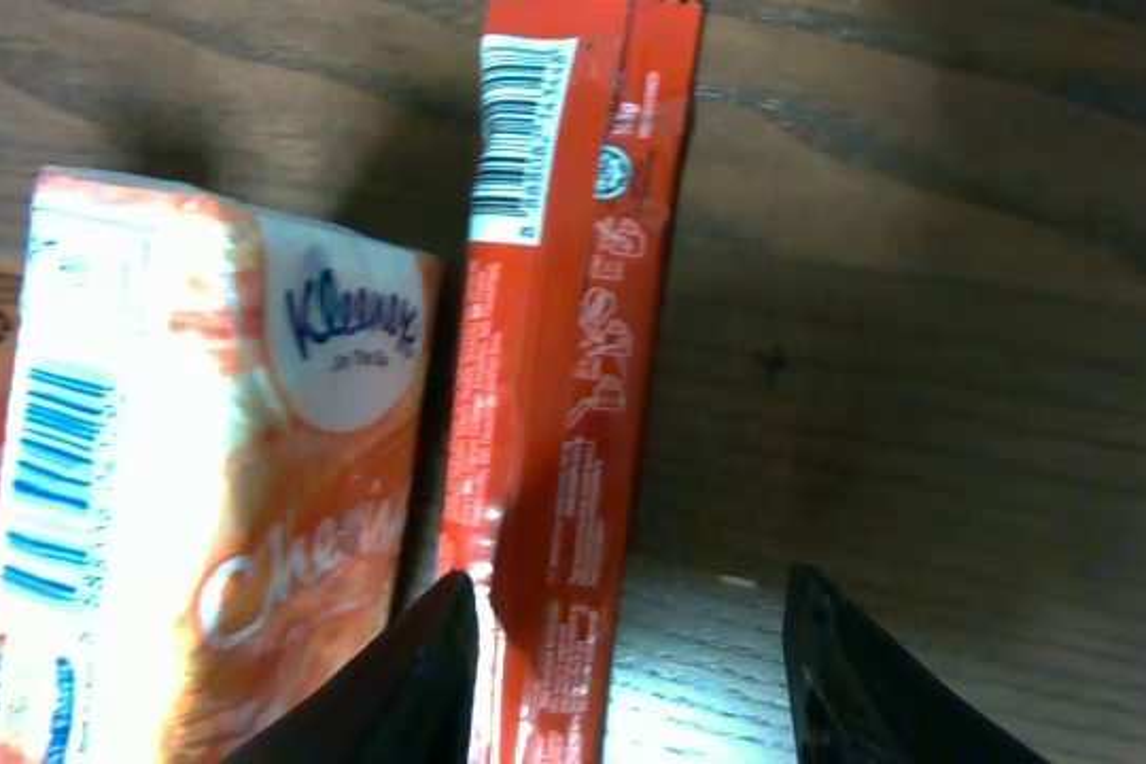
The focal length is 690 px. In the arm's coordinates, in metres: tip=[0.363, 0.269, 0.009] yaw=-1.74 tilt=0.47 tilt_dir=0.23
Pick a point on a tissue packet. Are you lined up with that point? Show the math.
Tissue packet: at (223, 342)
Spot straight below the gripper: (638, 594)
Offset right in the picture ≈ -0.033 m
Offset up in the picture ≈ 0.038 m
Picture right, in the arm's axes = (cos(yaw), sin(yaw)) = (cos(-1.74), sin(-1.74)) = (-0.168, -0.986)
Picture up, in the arm's axes = (-sin(yaw), cos(yaw)) = (0.986, -0.168)
Move = offset right · picture right + offset up · picture up = -0.033 · (-0.168, -0.986) + 0.038 · (0.986, -0.168) = (0.043, 0.026) m
New position = tip + move = (0.363, 0.269) + (0.043, 0.026) = (0.406, 0.295) m
Distance to move = √(0.043² + 0.026²) = 0.050 m
Lined up (within 0.02 m)? 0.050 ≥ 0.02, so no
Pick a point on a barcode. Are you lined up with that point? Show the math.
Barcode: at (54, 565)
Spot straight below the gripper: (638, 594)
Offset right in the picture ≈ -0.052 m
Offset up in the picture ≈ 0.015 m
Picture right, in the arm's axes = (cos(yaw), sin(yaw)) = (cos(-1.74), sin(-1.74)) = (-0.168, -0.986)
Picture up, in the arm's axes = (-sin(yaw), cos(yaw)) = (0.986, -0.168)
Move = offset right · picture right + offset up · picture up = -0.052 · (-0.168, -0.986) + 0.015 · (0.986, -0.168) = (0.024, 0.049) m
New position = tip + move = (0.363, 0.269) + (0.024, 0.049) = (0.387, 0.318) m
Distance to move = √(0.024² + 0.049²) = 0.055 m
Lined up (within 0.02 m)? 0.055 ≥ 0.02, so no
